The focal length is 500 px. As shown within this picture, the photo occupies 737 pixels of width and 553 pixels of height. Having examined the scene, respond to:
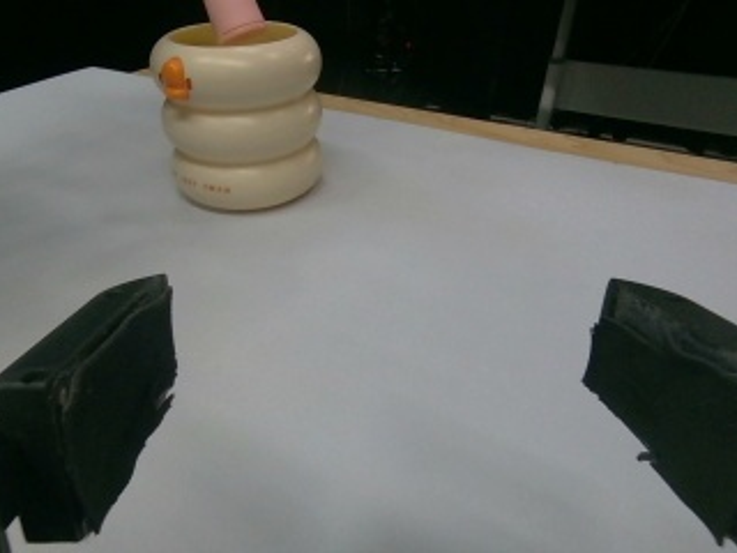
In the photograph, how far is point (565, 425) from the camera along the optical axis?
0.638ft

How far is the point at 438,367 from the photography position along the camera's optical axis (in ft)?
0.708

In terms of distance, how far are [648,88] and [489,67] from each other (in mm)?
469

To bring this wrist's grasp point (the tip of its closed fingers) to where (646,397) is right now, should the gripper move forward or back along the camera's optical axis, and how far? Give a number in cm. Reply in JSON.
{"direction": "back", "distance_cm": 3.1}

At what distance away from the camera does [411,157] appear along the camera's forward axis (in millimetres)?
392

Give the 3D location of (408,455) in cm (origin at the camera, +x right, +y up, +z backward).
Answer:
(1.4, -6.4, -18.1)

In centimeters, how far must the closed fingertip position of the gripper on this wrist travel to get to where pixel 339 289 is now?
14.5

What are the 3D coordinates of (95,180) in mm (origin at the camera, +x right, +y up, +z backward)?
(-199, 70, -351)

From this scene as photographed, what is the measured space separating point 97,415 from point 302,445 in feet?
0.418

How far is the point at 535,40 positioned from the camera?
155.7 cm

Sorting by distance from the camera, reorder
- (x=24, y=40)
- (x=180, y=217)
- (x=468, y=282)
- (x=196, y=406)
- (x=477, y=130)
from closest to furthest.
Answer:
(x=196, y=406) < (x=468, y=282) < (x=180, y=217) < (x=477, y=130) < (x=24, y=40)

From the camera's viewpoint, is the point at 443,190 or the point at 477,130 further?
the point at 477,130

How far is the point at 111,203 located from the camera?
324 millimetres

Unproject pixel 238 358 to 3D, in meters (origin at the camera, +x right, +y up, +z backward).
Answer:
(-0.057, -0.036, -0.216)

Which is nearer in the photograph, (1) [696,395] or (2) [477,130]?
(1) [696,395]

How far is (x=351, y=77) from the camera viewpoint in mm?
1719

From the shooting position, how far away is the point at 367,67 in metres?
1.757

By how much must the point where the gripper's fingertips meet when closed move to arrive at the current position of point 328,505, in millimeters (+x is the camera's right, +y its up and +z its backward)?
(-14, -69, -52)

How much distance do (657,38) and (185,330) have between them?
1680mm

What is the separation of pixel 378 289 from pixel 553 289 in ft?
0.291

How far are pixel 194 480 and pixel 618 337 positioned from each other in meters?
0.144

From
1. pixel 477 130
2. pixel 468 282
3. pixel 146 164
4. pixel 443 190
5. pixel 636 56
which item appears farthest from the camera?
pixel 636 56

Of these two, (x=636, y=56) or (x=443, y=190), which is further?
(x=636, y=56)

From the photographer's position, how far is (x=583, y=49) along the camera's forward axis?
1.534m

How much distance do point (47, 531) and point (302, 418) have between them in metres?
0.134

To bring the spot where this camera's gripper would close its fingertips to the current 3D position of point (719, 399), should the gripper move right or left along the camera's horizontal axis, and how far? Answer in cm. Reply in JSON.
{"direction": "right", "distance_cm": 4.6}

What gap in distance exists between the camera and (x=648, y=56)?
1496 millimetres
